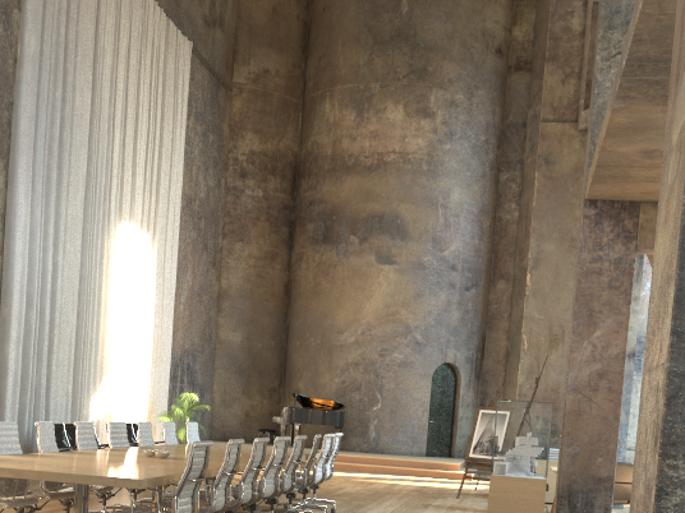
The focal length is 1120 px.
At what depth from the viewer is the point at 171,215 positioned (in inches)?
923

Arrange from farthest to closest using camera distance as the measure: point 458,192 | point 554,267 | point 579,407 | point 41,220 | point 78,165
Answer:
point 458,192 > point 554,267 > point 78,165 > point 41,220 > point 579,407

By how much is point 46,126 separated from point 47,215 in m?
1.29

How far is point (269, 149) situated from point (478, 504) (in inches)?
547

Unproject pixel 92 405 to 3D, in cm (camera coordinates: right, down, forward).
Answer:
(-434, 253, 1928)

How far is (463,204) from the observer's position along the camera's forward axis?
1090 inches

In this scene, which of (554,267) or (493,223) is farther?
(493,223)

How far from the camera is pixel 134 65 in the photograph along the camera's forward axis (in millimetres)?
21233

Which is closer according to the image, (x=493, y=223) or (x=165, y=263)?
(x=165, y=263)

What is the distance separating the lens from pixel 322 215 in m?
28.0

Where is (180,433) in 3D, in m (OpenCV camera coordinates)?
(-3.22, 3.47, 22.12)

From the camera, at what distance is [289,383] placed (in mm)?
28232

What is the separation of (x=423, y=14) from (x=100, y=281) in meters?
11.8

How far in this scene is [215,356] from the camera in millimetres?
27641

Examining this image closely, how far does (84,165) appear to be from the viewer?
1890 cm

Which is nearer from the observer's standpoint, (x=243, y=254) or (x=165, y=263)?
(x=165, y=263)

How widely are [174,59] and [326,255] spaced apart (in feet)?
21.1

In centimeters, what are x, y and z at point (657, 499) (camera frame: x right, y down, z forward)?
(148, 113, 524)

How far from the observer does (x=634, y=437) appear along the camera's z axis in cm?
2564

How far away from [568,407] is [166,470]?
5986mm

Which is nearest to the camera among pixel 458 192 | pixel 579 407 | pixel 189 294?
pixel 579 407

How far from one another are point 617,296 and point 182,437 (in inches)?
453

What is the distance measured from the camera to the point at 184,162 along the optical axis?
2483cm
